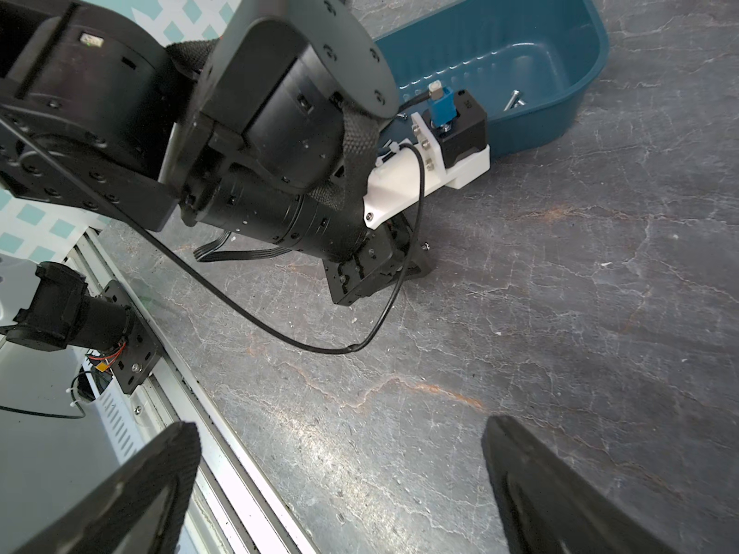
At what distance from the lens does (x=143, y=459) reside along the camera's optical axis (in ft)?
0.23

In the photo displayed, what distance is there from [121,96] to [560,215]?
0.32 metres

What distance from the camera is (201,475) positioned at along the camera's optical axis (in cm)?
31.1

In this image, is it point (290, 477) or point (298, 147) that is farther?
point (290, 477)

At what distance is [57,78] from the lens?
0.356 feet

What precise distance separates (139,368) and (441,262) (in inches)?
15.53

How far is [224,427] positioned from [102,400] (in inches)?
8.70

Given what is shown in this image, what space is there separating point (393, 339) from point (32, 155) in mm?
262

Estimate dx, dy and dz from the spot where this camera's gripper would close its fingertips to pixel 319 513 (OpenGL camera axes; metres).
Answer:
(-0.035, -0.138, -0.168)

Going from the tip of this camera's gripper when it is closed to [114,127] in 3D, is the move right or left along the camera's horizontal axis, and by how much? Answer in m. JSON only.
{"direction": "left", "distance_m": 0.098}

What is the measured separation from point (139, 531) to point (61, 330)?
38.8cm

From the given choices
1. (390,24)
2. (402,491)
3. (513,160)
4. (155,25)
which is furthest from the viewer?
(155,25)

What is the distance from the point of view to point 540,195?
0.30 m

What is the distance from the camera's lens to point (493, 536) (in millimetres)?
225

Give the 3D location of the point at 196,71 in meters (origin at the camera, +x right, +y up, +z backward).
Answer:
(-0.085, 0.094, -0.142)

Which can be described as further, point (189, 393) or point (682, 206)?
point (189, 393)

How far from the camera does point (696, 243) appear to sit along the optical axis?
0.812 ft

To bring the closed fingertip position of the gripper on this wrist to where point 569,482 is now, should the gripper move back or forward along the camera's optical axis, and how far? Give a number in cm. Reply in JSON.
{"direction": "back", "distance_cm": 2.4}

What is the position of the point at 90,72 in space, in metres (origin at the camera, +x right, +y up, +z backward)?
(-0.114, 0.078, -0.113)

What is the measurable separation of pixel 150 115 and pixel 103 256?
0.55 meters

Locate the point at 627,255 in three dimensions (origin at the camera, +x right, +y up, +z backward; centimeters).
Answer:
(19.7, 1.6, -25.9)

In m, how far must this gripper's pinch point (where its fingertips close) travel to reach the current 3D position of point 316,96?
0.12

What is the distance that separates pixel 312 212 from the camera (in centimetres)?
19.2

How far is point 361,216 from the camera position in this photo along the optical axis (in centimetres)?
21.6

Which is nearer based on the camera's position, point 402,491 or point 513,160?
point 402,491

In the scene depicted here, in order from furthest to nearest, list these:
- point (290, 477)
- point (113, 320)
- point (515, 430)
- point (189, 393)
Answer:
point (113, 320), point (189, 393), point (290, 477), point (515, 430)

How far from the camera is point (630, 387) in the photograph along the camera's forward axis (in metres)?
0.23
